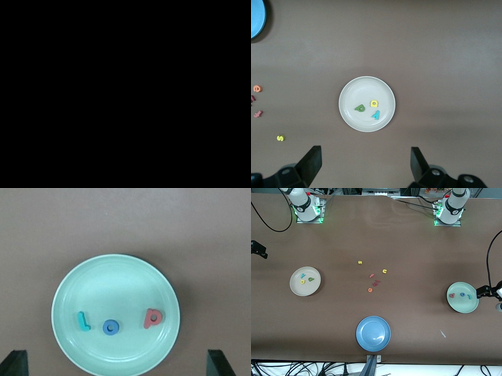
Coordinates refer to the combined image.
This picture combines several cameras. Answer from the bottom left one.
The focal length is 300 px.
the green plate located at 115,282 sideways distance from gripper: left by 2.5 centimetres
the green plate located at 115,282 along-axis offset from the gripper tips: 31.3 centimetres
